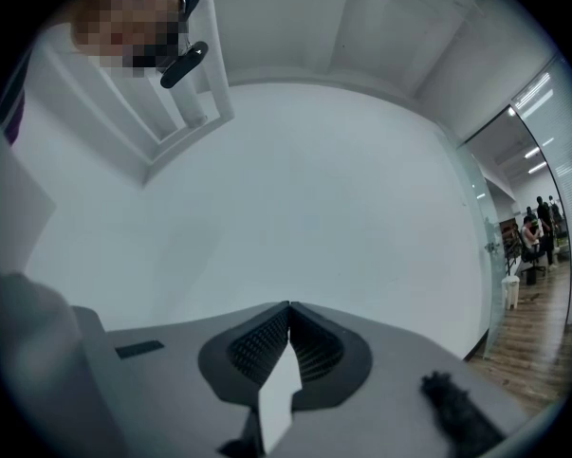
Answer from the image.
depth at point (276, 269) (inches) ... 21.9
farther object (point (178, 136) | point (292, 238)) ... point (178, 136)
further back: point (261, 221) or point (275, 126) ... point (275, 126)
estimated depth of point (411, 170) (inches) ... 28.0
